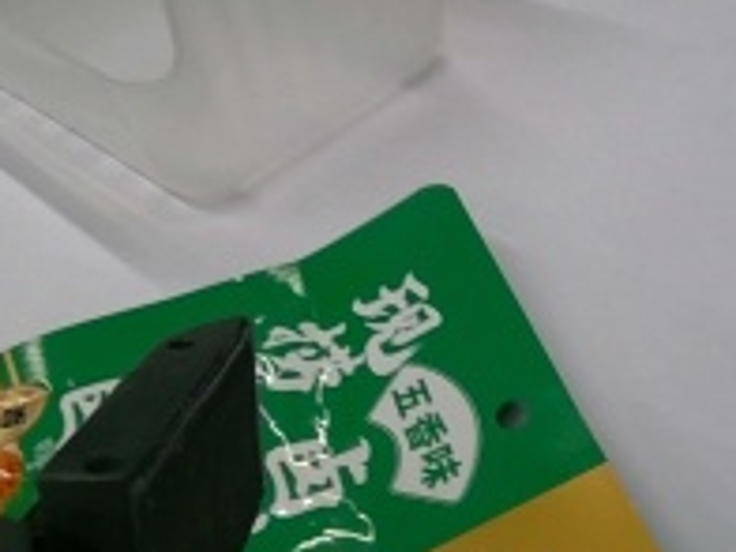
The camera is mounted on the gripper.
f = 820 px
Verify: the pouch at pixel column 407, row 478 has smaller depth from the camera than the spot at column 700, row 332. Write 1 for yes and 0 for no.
1
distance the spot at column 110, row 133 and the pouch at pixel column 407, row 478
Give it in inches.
The distance is about 7.2 inches.
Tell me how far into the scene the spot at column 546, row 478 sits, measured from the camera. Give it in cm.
Maybe 16.6 centimetres.
